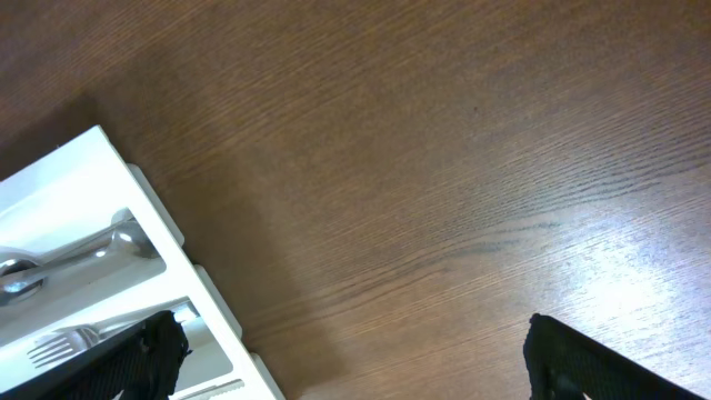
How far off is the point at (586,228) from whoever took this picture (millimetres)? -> 285 mm
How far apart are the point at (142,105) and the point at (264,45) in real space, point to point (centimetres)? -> 12.4 cm
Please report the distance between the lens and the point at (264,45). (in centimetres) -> 28.3 cm
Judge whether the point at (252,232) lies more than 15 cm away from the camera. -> Yes
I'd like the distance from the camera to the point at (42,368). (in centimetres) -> 38.4 cm
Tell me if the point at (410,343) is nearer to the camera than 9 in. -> No
